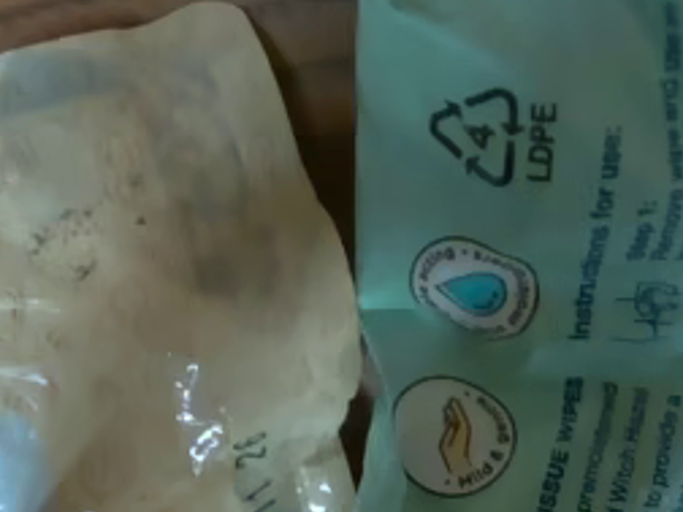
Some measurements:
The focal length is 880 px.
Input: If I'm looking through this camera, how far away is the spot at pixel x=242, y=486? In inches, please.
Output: Around 4.0 inches.
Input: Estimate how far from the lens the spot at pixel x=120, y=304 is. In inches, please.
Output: The camera is 3.8 inches from the spot at pixel x=120, y=304.
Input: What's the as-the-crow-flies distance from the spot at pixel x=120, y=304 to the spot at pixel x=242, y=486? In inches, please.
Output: About 1.0 inches apart.
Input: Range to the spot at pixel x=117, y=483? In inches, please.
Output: Roughly 3.9 inches.
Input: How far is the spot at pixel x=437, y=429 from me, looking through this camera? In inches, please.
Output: Depth: 3.8 inches.
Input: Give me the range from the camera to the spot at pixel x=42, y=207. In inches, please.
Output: Approximately 3.8 inches.
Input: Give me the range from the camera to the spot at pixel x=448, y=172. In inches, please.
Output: About 3.5 inches from the camera.
